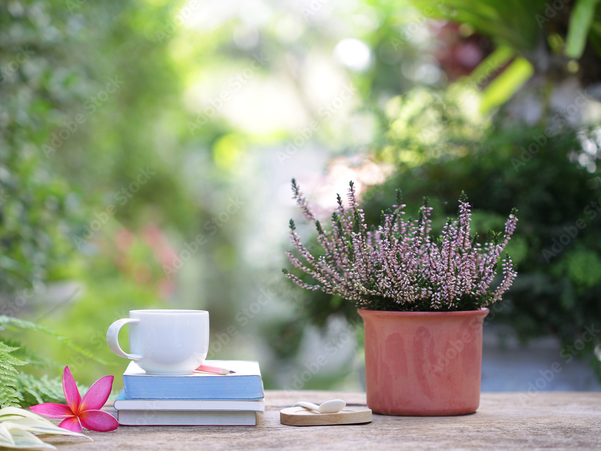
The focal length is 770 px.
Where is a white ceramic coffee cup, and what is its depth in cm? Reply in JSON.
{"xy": [164, 339], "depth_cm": 86.4}
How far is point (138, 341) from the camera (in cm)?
87.4
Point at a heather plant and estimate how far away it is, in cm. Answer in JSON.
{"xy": [402, 259], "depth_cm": 89.2}
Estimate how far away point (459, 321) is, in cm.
90.3
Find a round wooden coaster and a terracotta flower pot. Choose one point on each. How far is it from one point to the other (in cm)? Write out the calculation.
Round wooden coaster: at (325, 418), depth: about 88.0 cm
Terracotta flower pot: at (423, 361), depth: about 90.1 cm
Difference across the image: about 13.1 cm
Depth difference = 90.1 - 88.0 = 2.1 cm
Distance = sqrt(difference across the image^2 + depth difference^2) = sqrt(13.1^2 + 2.1^2) = 13.3 cm
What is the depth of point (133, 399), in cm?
86.0
